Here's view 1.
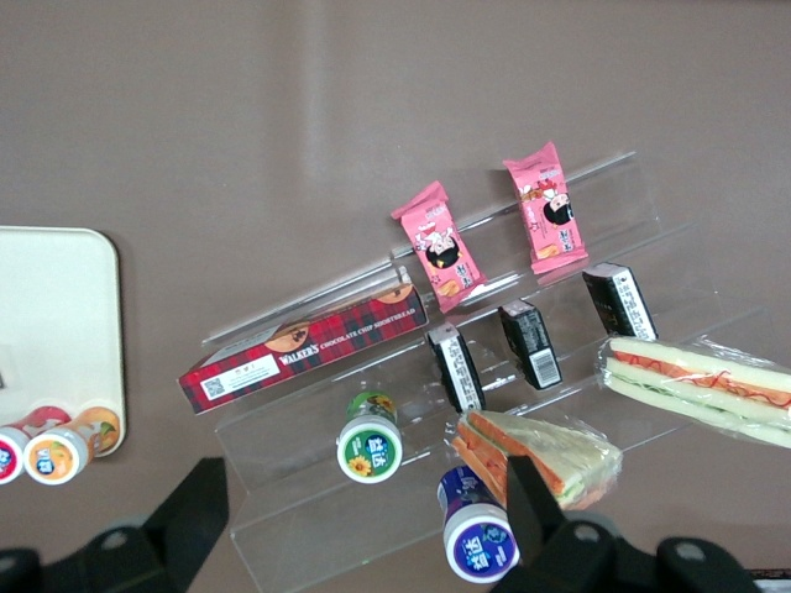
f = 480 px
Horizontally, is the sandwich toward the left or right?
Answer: right
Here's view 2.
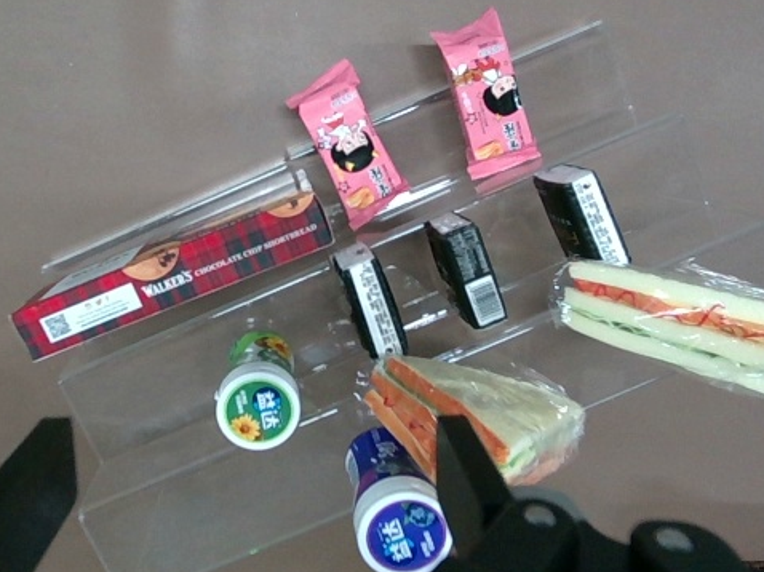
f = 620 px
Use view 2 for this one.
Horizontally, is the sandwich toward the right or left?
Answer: right
